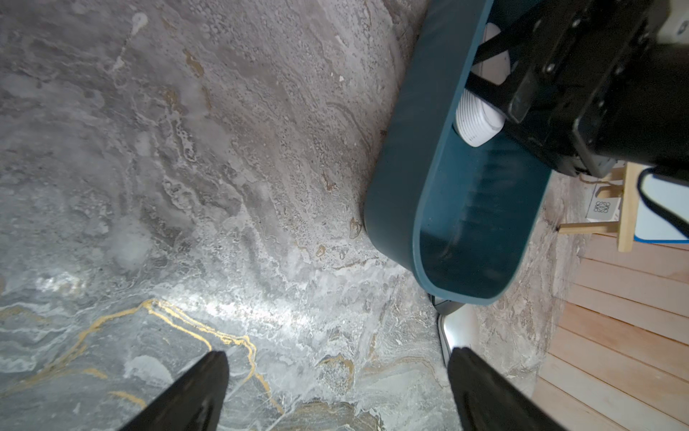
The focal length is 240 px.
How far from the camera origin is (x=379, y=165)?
180mm

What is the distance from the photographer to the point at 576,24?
126 millimetres

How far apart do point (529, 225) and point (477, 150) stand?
0.08 m

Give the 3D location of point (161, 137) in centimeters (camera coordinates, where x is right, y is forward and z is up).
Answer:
(-8.7, 11.9, 3.8)

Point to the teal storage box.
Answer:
(403, 149)

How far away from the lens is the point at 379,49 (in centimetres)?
17.4

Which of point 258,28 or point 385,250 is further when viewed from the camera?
point 385,250

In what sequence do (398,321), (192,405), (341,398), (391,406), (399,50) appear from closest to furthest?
1. (192,405)
2. (399,50)
3. (341,398)
4. (398,321)
5. (391,406)

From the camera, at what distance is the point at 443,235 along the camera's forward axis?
0.807 feet

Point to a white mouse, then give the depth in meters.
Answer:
[479,123], 0.192 meters

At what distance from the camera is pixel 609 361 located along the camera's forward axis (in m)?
0.55

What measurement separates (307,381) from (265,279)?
0.10m

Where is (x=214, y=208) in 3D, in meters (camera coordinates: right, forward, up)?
(-0.070, 0.137, 0.006)

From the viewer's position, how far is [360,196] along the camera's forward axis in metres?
0.19

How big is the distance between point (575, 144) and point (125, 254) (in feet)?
0.80

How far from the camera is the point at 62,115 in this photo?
0.330 ft

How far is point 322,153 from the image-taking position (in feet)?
0.54

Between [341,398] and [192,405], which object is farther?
[341,398]
